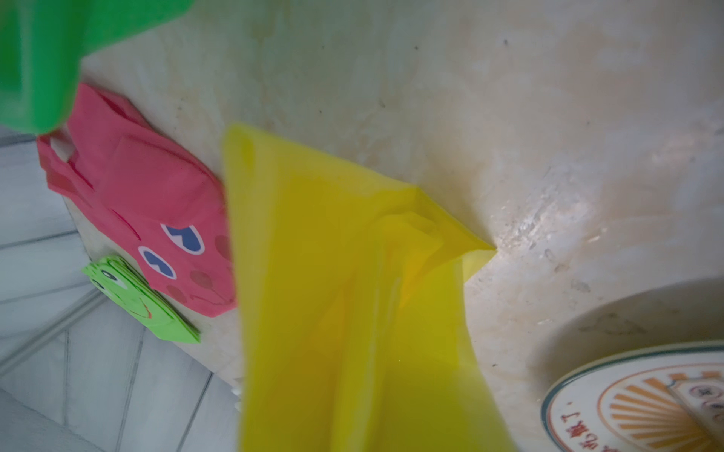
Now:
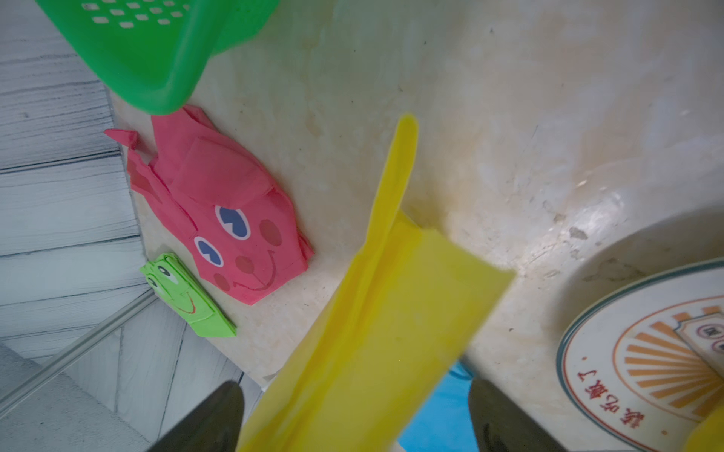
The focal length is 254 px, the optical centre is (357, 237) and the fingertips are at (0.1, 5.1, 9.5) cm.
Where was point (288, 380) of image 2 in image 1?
out of view
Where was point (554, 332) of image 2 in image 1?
[539, 372]
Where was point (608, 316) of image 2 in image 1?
[601, 374]
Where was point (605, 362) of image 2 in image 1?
[589, 407]
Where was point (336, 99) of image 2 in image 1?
[300, 106]
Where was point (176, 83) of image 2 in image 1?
[36, 95]
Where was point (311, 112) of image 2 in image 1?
[269, 118]
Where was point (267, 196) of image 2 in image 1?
[221, 211]
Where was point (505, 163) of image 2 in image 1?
[506, 204]
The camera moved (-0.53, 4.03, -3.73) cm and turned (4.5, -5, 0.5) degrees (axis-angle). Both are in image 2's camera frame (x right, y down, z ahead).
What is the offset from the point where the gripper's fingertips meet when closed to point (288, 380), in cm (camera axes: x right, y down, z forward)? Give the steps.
In image 1: out of view, so can't triangulate
Depth ~ 12.9 cm
Right of the camera ~ -3.5 cm
Down from the camera ~ 6.8 cm
From the fingertips = (right, down, depth) - fingertips = (-3.5, 6.8, 12.9) - (0.1, 5.1, 9.5) = (-3.6, 1.7, 3.4) cm
Would closing now pinch that exact spot? no
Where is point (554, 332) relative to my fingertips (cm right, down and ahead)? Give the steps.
In image 1: (539, 372)
Lens distortion: small
Corrected for the turn = (539, 372) rotated by (-4.5, 5, -0.5) degrees = (587, 408)
Shift in y = 408 - 332 = 76 px
Pixels from centre = 408 - 237 = 171 px
Depth = (focal length * move down - pixels from centre * move ahead) / shift = (254 * 4.03 - 171 * (-3.73)) / 76 = (1023.62 - (-637.83)) / 76 = 1661.45 / 76 = 21.9 cm
Right of the camera ~ 17.1 cm
Down from the camera ~ 7.6 cm
From the fingertips = (right, down, depth) - fingertips = (17.1, 7.6, 21.9) - (0.1, 5.1, 9.5) = (17.0, 2.5, 12.4) cm
Would closing now pinch that exact spot? no
